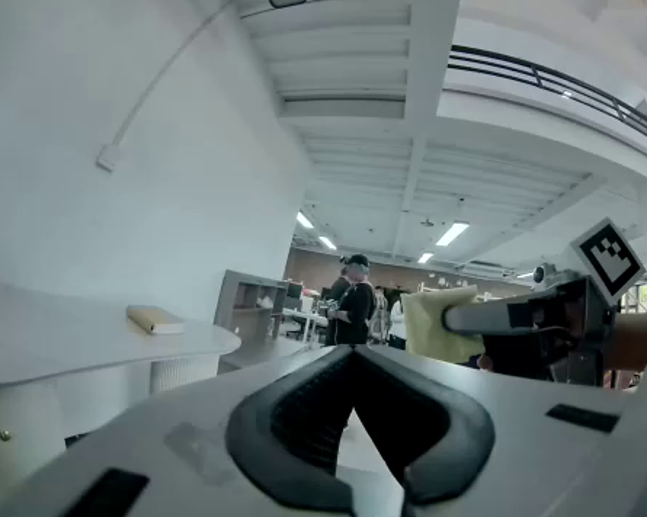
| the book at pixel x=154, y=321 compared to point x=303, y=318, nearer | the book at pixel x=154, y=321 |
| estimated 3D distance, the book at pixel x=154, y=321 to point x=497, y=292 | 19.3 feet |
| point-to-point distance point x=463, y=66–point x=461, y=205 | 6.5 feet |
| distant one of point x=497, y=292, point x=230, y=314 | point x=497, y=292 |
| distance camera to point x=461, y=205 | 8.7 feet |
